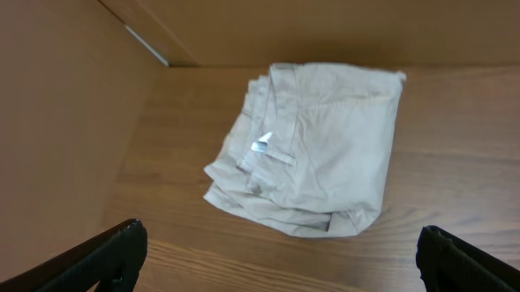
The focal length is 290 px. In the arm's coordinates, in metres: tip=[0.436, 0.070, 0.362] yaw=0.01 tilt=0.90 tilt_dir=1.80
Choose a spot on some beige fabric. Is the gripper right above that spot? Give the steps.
Beige fabric: at (297, 172)
Where the gripper would land: (345, 256)
Error right in the picture: about -0.064 m
Error up in the picture: about 0.121 m
Picture right, in the arm's axes = (cos(yaw), sin(yaw)) = (cos(0.01), sin(0.01)) = (1.000, 0.010)
Picture up, in the arm's axes = (-sin(yaw), cos(yaw)) = (-0.010, 1.000)
Move = error right * picture right + error up * picture up = -0.064 * (1.000, 0.010) + 0.121 * (-0.010, 1.000) = (-0.065, 0.120) m
Goal = tip + move = (0.436, 0.070) + (-0.065, 0.120) = (0.371, 0.190) m
Length of the move = sqrt((-0.065)^2 + 0.120^2) = 0.136 m
Lined up (within 0.02 m)? 0.136 >= 0.02, so no
